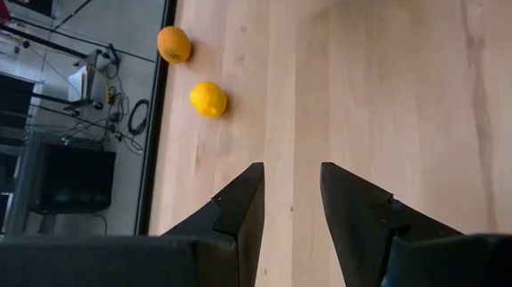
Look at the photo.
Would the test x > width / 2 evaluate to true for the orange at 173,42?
No
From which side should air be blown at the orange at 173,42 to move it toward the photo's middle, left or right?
Left
